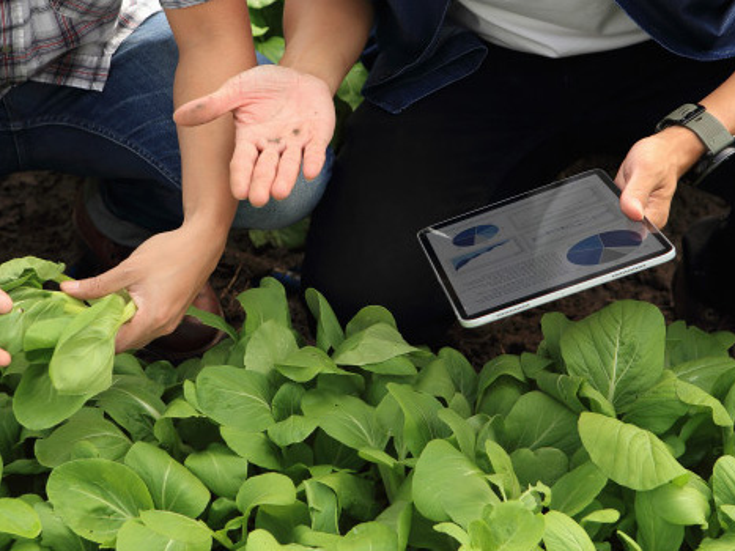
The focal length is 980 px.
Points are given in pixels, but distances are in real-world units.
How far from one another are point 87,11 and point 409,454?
0.85m

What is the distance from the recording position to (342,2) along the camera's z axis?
63.8 inches

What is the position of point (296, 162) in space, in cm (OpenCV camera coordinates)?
(-10, -16, 139)

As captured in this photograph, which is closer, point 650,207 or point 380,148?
point 650,207

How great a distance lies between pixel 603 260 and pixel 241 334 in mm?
543

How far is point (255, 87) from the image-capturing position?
143cm

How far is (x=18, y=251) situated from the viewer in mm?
2039

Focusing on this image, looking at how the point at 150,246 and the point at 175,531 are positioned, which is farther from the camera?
the point at 150,246

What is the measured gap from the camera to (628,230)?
1.37 m

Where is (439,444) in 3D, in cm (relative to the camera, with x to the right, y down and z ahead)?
(9, 20, 118)

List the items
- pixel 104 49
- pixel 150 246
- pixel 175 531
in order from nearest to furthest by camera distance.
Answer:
pixel 175 531 → pixel 150 246 → pixel 104 49

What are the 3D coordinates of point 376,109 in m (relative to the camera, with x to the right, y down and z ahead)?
(0.02, -0.30, 1.76)

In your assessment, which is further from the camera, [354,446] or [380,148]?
[380,148]

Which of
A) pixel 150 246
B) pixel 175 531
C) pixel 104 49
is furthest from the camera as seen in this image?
pixel 104 49

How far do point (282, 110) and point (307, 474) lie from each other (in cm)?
53

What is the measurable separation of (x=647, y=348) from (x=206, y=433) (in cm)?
62

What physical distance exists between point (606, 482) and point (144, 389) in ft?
2.09

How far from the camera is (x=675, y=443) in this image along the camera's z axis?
1.30 meters

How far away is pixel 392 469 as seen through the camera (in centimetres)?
125

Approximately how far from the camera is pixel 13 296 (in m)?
1.27

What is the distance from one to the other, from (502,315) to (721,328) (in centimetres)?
71

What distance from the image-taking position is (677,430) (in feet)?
4.45

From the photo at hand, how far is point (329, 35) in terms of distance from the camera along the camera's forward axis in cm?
159
